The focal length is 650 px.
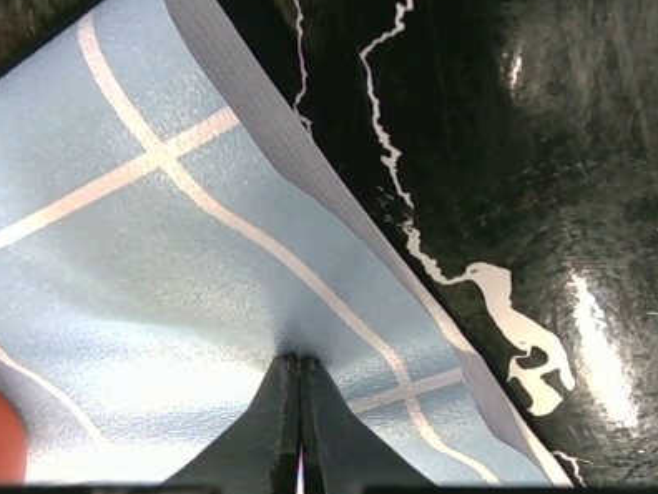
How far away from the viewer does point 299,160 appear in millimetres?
112

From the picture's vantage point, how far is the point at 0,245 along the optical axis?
4.91 inches

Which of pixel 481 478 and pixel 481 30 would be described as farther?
pixel 481 478

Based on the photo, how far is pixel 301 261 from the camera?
0.413 ft

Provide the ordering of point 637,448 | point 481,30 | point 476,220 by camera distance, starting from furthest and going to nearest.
point 637,448 → point 476,220 → point 481,30

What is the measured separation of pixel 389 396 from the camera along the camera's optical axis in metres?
0.151

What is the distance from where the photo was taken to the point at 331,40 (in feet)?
0.326

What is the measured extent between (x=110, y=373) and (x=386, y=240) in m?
0.075

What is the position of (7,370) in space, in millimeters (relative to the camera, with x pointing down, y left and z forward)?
(29, 77, 151)

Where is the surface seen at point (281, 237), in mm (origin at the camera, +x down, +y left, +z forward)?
(-2, 9, 122)

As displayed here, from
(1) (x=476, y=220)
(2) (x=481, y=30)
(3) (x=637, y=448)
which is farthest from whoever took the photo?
(3) (x=637, y=448)

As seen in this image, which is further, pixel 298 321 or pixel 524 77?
pixel 298 321

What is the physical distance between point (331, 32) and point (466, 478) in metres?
0.123

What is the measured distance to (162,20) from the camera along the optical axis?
0.096 meters

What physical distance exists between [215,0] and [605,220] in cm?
7.6

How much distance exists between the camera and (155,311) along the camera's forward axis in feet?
0.446

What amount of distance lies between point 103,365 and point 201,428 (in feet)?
0.100

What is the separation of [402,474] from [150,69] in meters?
0.070

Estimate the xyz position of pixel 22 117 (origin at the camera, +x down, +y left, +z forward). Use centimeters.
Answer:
(-2.1, 5.1, 10.7)

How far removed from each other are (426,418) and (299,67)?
3.60 inches

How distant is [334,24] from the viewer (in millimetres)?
98

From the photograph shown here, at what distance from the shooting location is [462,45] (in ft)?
0.323

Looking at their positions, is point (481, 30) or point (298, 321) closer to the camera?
point (481, 30)
